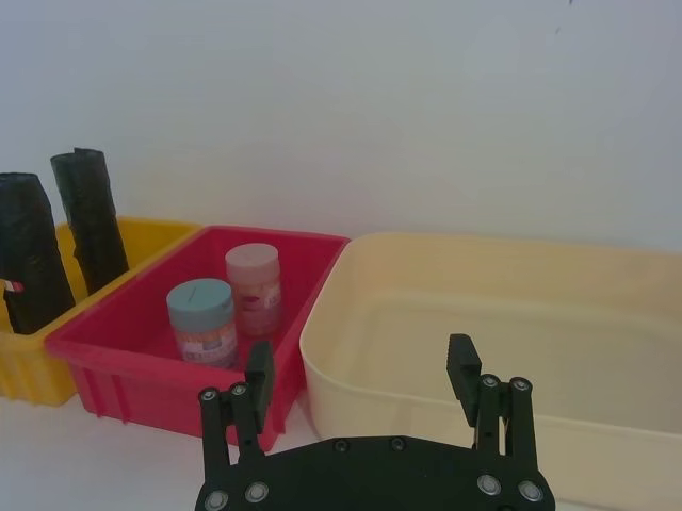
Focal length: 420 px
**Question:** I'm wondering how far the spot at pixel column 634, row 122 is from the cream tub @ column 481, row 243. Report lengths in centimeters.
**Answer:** 18.7 centimeters

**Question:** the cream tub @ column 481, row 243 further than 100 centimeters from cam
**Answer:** No

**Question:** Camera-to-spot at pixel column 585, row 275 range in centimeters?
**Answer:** 42.5 centimeters

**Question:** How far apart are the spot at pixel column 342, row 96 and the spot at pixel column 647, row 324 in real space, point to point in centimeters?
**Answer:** 39.6 centimeters

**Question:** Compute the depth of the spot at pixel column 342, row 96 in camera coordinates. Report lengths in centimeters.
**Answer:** 46.3 centimeters

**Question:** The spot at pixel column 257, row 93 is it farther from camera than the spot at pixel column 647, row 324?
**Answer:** Yes

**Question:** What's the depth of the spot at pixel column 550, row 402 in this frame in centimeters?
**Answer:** 33.6 centimeters

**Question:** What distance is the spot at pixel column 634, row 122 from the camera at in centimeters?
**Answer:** 40.7 centimeters

